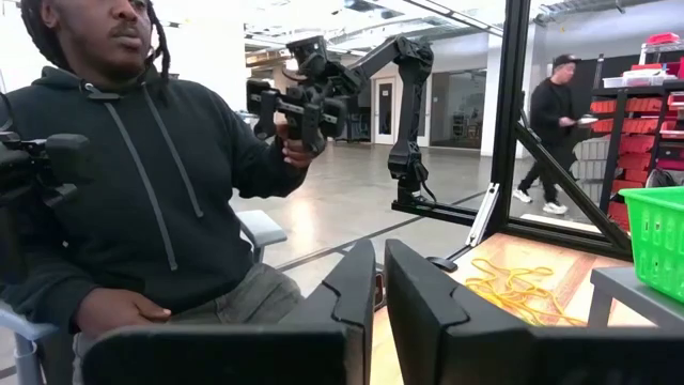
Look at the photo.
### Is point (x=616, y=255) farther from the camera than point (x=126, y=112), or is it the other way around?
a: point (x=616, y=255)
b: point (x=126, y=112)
a: point (x=616, y=255)

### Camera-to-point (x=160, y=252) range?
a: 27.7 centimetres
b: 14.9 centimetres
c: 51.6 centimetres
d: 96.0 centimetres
c: 51.6 centimetres

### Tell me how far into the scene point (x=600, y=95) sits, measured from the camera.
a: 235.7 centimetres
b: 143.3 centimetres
a: 235.7 centimetres

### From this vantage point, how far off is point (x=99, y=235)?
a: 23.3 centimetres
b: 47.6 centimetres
b: 47.6 centimetres

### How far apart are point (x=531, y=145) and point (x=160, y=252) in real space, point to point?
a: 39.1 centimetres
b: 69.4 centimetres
b: 69.4 centimetres

